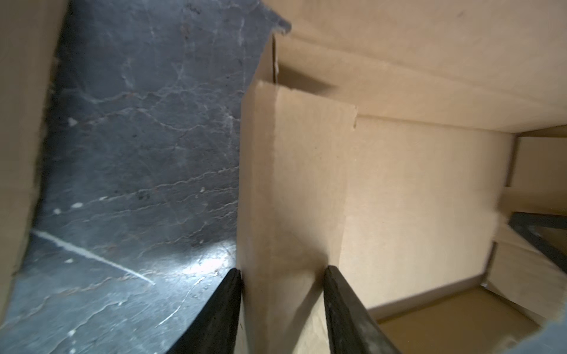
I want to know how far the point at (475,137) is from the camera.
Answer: 16.4 centimetres.
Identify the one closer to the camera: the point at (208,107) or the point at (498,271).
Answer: The point at (208,107).
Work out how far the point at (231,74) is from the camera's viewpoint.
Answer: 10.3 centimetres.
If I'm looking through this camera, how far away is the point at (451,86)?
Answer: 8.5 centimetres.
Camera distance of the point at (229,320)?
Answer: 7.1 centimetres.
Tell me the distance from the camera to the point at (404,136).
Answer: 13.9 centimetres.
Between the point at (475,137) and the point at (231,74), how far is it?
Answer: 19.6 centimetres.
